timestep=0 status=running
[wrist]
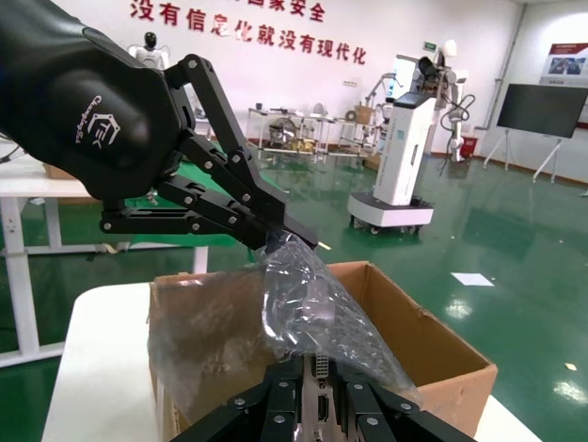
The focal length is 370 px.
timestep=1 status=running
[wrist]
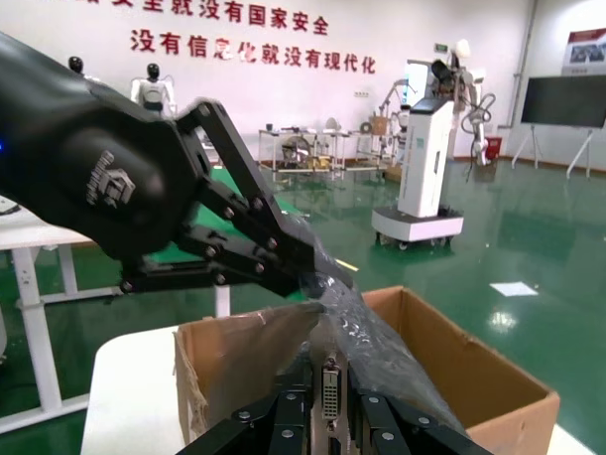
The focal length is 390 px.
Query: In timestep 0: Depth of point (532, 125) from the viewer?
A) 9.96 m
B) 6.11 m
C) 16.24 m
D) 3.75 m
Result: B
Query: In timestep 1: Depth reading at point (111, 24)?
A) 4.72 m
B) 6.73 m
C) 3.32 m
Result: A
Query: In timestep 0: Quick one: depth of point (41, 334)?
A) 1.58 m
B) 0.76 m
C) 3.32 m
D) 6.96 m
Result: A
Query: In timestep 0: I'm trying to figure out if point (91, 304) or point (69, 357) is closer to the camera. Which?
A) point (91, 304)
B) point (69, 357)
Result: B
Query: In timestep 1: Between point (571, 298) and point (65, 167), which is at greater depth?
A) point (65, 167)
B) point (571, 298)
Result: B
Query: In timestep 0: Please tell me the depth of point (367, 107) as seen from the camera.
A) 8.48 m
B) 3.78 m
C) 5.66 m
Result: C
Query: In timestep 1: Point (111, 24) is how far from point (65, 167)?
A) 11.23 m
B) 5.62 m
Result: B
